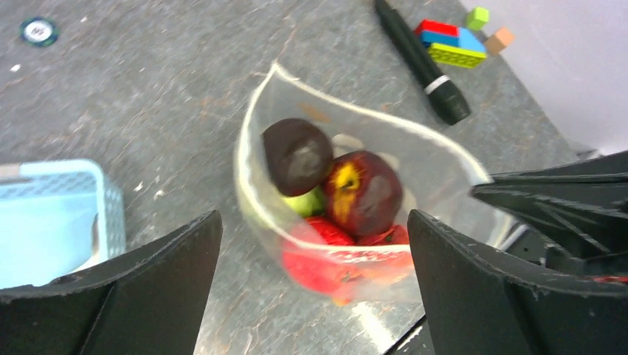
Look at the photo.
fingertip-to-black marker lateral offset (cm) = right 19.1
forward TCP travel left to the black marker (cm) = 30.8
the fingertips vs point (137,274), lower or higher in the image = higher
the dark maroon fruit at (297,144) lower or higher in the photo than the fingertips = higher
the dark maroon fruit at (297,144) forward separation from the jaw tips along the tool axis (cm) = 10.2
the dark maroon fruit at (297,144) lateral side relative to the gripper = left
